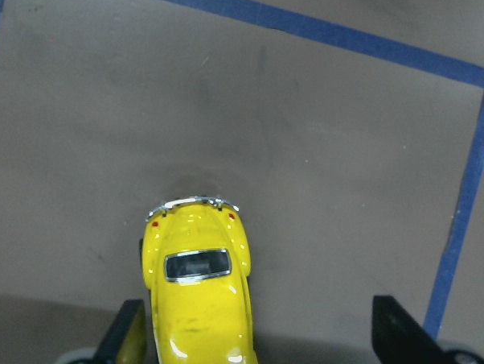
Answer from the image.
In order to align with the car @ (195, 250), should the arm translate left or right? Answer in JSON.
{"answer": "left"}
